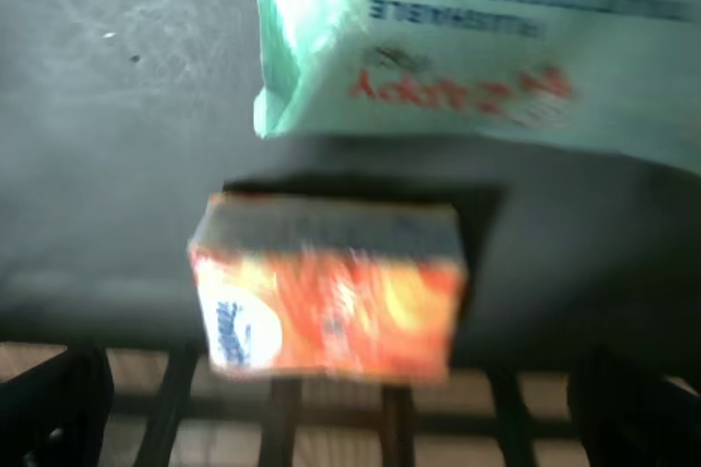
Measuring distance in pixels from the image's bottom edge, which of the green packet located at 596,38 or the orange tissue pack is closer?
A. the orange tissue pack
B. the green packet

A.

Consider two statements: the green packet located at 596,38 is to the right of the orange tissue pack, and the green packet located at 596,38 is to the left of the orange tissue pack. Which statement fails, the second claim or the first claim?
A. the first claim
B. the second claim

B.

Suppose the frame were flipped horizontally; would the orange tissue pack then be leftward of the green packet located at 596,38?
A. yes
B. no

B.

